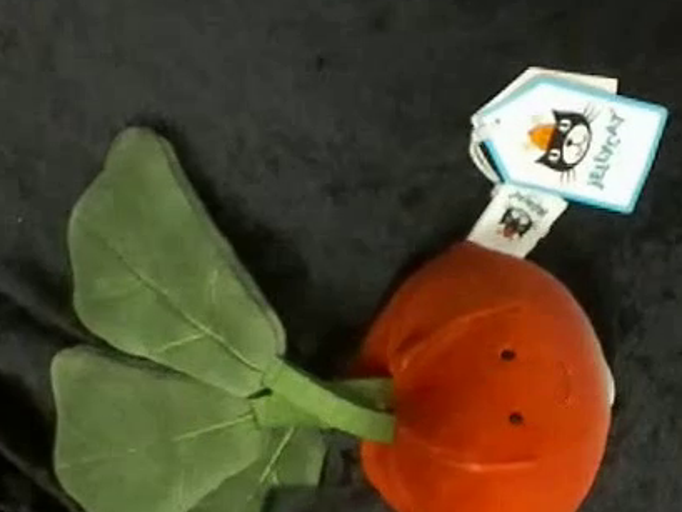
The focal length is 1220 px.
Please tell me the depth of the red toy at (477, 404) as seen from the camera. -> 0.312 metres
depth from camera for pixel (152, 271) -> 0.340 metres
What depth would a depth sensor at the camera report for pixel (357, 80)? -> 0.350 metres
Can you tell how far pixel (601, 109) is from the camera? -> 0.346 metres
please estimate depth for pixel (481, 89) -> 0.350 metres
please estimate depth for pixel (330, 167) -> 0.360 metres
